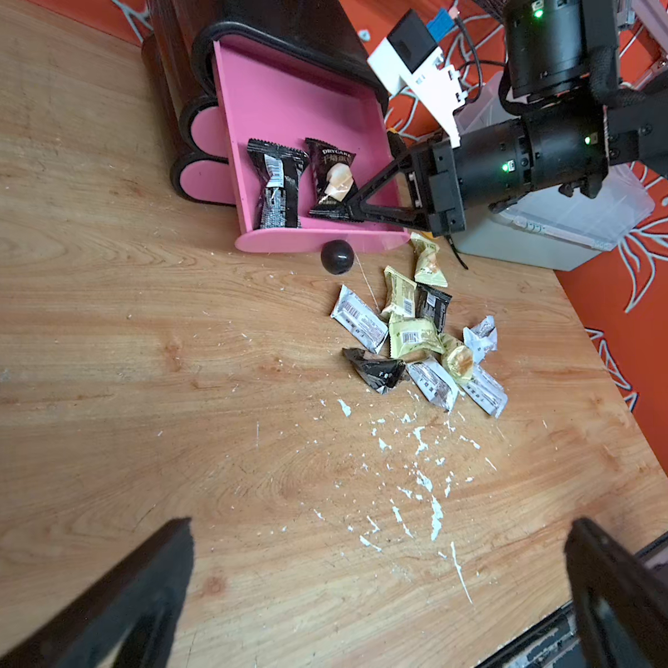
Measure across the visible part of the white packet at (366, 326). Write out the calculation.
Actual size ~ 7.1 cm
Edge pixels: (337, 299), (383, 342)
Apparent size = sqrt((383 - 337)**2 + (342 - 299)**2) = 63 px
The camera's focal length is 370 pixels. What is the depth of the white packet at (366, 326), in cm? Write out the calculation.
Distance = focal length * actual size / apparent size = 370 * 7.1 / 63 = 41.7 cm
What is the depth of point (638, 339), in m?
0.755
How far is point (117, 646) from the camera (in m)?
0.073
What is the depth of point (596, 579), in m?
0.082
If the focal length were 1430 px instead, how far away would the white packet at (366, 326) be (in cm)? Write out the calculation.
Distance = focal length * actual size / apparent size = 1430 * 7.1 / 63 = 161.2 cm
